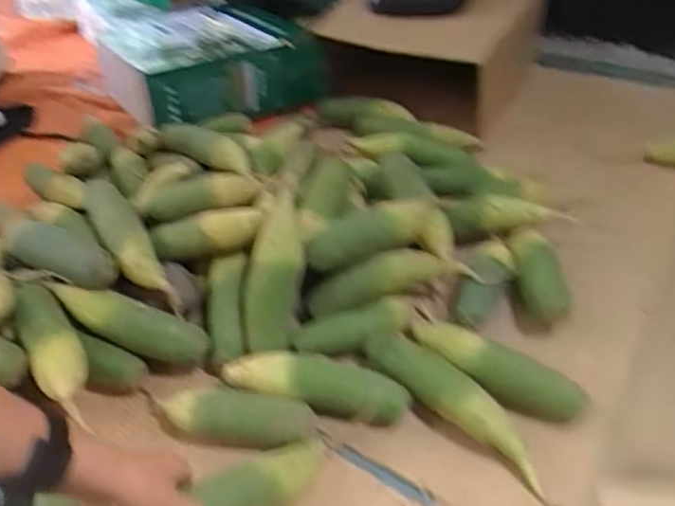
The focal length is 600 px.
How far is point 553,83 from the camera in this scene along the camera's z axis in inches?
53.67

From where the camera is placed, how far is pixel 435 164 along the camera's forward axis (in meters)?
1.027

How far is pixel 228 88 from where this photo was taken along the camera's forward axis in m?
1.140

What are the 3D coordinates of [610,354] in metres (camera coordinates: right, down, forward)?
(0.352, 0.132, 0.782)

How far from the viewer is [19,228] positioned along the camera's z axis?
83.6cm

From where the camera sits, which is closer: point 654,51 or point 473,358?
point 473,358

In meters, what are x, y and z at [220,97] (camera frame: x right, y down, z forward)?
(-0.228, -0.304, 1.154)

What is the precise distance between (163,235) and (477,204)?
462 millimetres

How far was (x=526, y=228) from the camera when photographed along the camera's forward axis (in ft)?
2.914

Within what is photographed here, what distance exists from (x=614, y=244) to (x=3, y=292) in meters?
0.825

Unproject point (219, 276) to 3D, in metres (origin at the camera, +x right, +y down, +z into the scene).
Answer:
(-0.163, 0.032, 0.818)

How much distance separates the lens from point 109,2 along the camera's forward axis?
1.507 m

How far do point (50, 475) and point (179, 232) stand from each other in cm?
43.8

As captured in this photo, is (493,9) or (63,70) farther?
(63,70)

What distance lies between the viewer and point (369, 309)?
783mm

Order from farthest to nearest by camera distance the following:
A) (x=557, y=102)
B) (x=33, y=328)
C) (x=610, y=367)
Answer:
(x=557, y=102)
(x=610, y=367)
(x=33, y=328)

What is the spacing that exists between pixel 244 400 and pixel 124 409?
0.571ft

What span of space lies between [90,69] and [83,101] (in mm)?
187

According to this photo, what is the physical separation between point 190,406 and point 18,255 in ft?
1.061

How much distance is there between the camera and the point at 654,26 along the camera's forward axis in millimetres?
1317

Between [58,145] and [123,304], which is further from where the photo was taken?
[58,145]

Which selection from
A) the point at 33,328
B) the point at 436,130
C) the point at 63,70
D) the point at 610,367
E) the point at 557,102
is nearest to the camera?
the point at 33,328

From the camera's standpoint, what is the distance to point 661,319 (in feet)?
2.628
